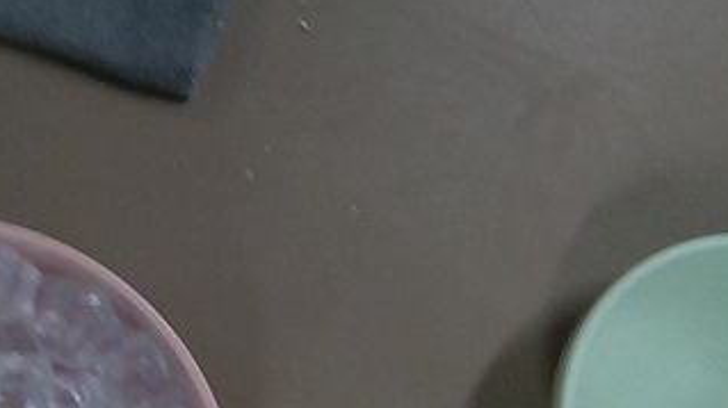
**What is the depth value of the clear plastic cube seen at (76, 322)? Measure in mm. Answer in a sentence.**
The camera is 361 millimeters from the clear plastic cube seen at (76, 322).

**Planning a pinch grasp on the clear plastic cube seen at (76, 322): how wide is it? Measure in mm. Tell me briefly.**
Best guess: 31 millimeters.

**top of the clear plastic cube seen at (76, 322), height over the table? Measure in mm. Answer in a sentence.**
Its top is 73 millimeters up.

